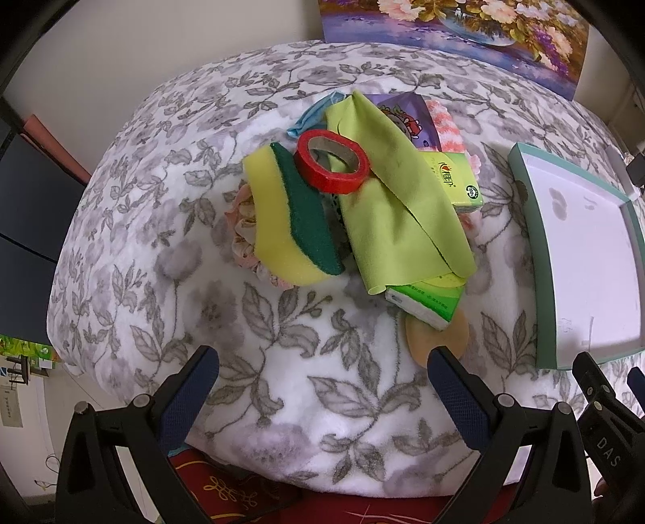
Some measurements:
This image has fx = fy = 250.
* **nearest to cam (the yellow-green sponge located at column 290, row 225|the pink-white towel located at column 445, row 125):** the yellow-green sponge
* **the red tape roll located at column 332, row 164 camera distance:** 184 mm
* **depth at point column 408, row 76:** 245 mm
* **depth reading for the lime cloth located at column 397, row 200:** 160 mm
* **point column 291, row 83 z-depth:** 293 mm
